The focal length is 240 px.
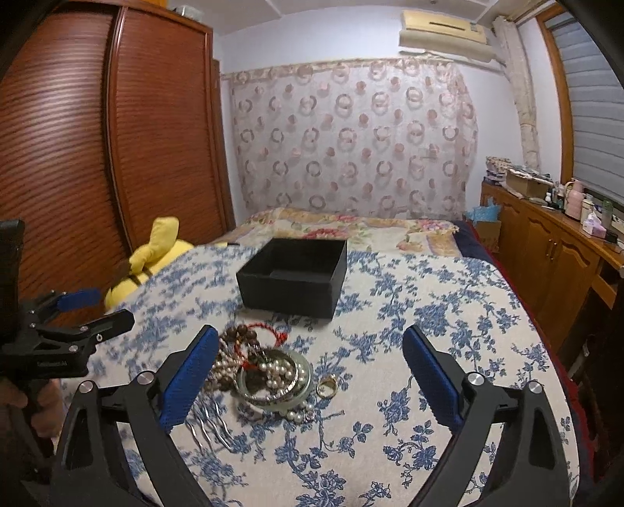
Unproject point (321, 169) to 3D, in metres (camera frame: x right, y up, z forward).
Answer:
(0.103, 0.860, 2.103)

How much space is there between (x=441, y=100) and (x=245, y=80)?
6.069 feet

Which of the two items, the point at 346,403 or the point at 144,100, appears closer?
the point at 346,403

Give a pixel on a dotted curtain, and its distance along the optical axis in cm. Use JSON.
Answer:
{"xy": [351, 137], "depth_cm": 190.9}

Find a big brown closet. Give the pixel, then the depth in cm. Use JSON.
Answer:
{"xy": [117, 156], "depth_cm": 64.5}

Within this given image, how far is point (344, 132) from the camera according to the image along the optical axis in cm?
190.2

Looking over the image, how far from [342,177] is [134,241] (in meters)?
1.787

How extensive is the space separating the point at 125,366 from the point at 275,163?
7.334 ft

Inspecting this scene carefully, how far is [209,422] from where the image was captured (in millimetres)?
174

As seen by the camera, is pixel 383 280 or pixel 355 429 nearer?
pixel 355 429

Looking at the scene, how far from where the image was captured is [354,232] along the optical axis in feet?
4.362

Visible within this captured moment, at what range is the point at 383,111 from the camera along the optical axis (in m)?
1.726

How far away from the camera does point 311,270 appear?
16.11 inches

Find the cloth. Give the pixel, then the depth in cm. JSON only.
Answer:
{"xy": [449, 312], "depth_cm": 28.3}

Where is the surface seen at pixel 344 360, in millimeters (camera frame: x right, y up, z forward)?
(36, -103, 240)

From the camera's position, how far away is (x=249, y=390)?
21.0 cm

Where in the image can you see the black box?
(293,279)

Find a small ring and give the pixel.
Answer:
(327, 388)

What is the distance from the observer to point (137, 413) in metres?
0.047

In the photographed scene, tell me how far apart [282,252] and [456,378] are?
0.363 meters

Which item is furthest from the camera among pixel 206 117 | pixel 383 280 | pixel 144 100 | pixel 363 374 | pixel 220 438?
pixel 206 117

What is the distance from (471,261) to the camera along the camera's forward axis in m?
0.392
